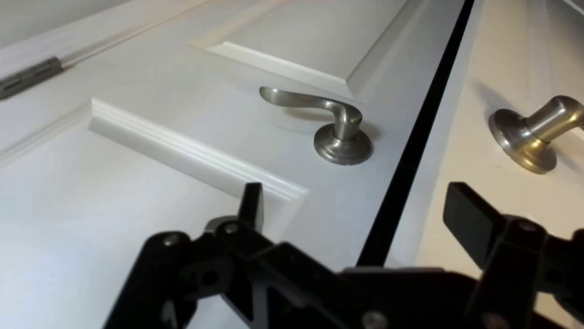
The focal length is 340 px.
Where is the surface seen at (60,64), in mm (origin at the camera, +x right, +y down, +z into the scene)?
(-310, -134, 455)

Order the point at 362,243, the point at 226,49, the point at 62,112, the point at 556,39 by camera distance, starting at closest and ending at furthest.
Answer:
the point at 362,243, the point at 62,112, the point at 226,49, the point at 556,39

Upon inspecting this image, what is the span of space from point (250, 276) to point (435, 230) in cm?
23.9

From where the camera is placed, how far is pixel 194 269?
0.11 meters

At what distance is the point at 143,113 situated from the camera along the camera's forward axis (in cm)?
40.7

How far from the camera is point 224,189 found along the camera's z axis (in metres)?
0.34

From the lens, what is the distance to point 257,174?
0.35 metres

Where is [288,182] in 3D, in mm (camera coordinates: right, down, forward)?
(-3, 18, 348)

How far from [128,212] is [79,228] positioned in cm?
4.0

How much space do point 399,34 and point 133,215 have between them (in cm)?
55.4

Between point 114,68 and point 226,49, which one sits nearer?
point 114,68

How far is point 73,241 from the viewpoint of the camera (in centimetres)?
28.6

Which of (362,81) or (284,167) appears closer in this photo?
(284,167)

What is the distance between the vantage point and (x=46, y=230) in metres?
0.29

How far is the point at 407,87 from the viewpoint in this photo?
0.50 m

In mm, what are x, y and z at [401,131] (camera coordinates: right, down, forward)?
(136, -41, 421)

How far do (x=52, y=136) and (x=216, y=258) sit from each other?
35.8 centimetres

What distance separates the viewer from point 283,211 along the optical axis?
0.33m

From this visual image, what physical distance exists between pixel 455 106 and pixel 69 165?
0.48 m

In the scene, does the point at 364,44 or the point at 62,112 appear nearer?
the point at 62,112

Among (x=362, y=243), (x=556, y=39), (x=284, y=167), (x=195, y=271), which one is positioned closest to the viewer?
(x=195, y=271)

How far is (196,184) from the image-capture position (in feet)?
1.12

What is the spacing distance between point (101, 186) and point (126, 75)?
202 millimetres
